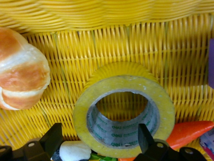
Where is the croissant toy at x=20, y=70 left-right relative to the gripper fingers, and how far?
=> Roughly 7.4 cm to the left.
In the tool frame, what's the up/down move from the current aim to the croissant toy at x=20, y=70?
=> 7.6 cm up in the wrist view.
